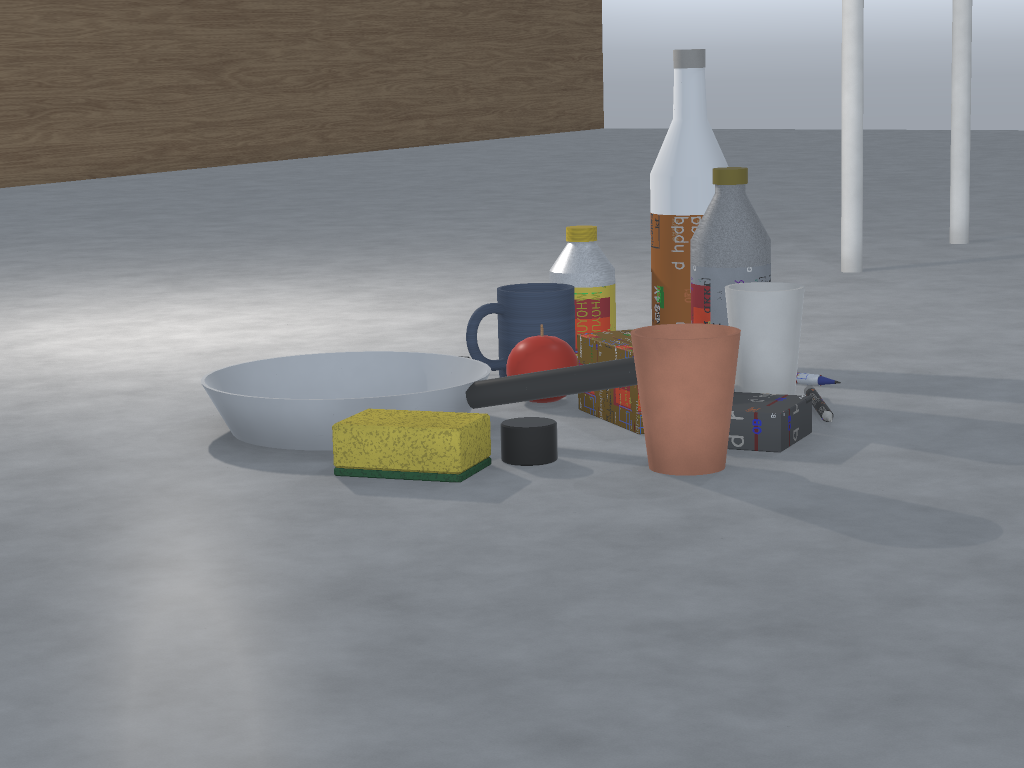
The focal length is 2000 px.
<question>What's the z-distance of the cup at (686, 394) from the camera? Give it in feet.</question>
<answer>4.7</answer>
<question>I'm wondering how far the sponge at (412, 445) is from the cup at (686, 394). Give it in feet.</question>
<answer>0.7</answer>
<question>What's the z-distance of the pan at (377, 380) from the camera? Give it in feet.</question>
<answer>5.8</answer>
